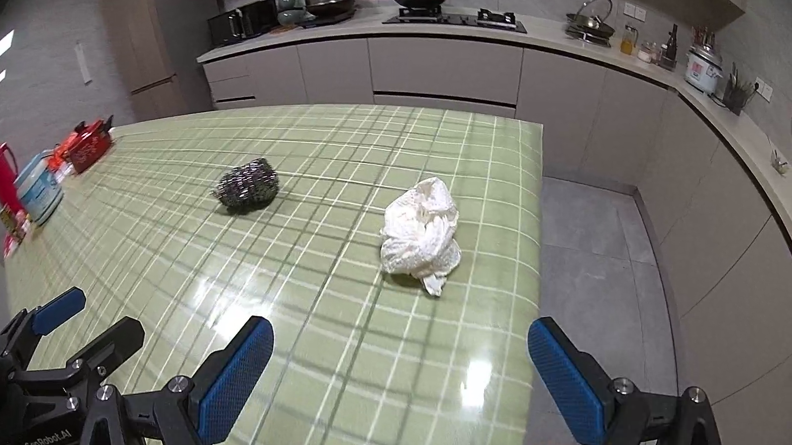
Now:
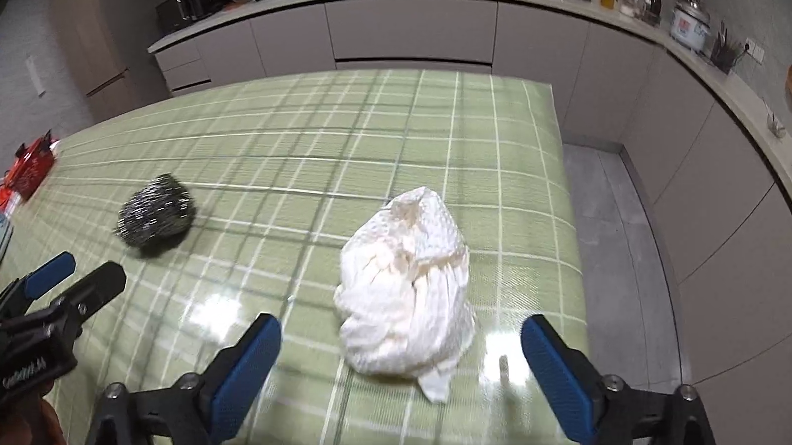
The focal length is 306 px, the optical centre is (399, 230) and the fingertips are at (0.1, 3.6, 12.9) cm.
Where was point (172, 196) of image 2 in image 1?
[266, 173]
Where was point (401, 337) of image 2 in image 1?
[415, 247]
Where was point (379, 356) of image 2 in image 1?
[402, 258]
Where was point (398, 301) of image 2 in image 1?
[415, 232]
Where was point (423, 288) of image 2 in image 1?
[430, 226]
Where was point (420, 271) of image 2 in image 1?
[429, 219]
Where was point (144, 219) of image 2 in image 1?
[243, 184]
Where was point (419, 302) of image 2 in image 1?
[427, 232]
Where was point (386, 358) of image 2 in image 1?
[406, 258]
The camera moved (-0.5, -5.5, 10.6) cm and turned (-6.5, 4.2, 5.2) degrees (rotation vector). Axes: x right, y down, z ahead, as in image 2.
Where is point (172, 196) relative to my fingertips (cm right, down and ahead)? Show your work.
In image 1: (266, 173)
Lens distortion: too large to triangulate
Estimated depth ~ 17.4 cm
Right of the camera ~ -16.3 cm
Down from the camera ~ -2.4 cm
Offset = (right, down, depth) - fingertips = (-16.3, -2.4, 17.4) - (0.1, 3.6, 12.9) = (-16.4, -6.0, 4.5) cm
If I closed now, would that point be between the fingertips? no
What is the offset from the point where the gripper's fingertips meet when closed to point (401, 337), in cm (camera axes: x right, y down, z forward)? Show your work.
In image 1: (415, 247)
Lens distortion: small
With the camera's turn undone = (415, 247) rotated by (6.5, -4.2, -5.2) degrees = (392, 212)
Parallax in y = 212 - 337 = -125 px
Pixels from centre = 212 - 230 = -18 px
Depth = (focal length * move down - pixels from centre * move ahead) / parallax = (306 * (-5.5) - (-18) * 10.6) / (-125) = (-1683 - (-190.8)) / (-125) = -1492.2 / (-125) = 11.9 cm
Right of the camera ~ 0.1 cm
Down from the camera ~ 4.4 cm
Offset = (right, down, depth) - fingertips = (0.1, 4.4, 11.9) - (0.1, 3.6, 12.9) = (0.0, 0.8, -1.0) cm
If I closed now, would that point be between the fingertips? yes
